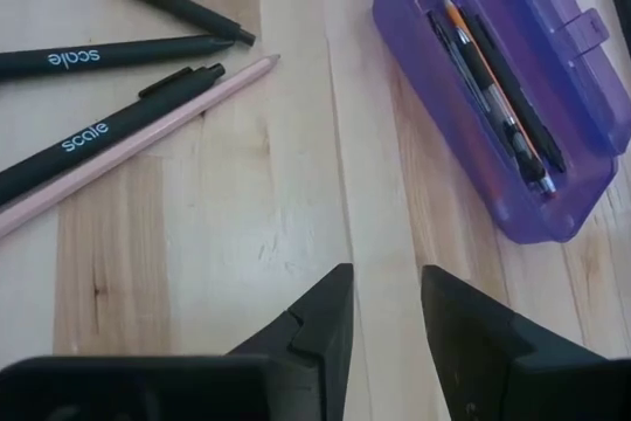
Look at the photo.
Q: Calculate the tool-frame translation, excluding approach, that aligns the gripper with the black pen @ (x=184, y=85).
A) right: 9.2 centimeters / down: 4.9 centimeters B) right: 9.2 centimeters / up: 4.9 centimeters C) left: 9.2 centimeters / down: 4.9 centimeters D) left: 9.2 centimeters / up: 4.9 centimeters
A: D
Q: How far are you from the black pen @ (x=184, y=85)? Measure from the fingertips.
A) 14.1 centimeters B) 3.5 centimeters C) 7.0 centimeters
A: A
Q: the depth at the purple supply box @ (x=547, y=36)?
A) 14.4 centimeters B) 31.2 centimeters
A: B
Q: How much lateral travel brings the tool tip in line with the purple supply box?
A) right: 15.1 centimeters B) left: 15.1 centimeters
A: A
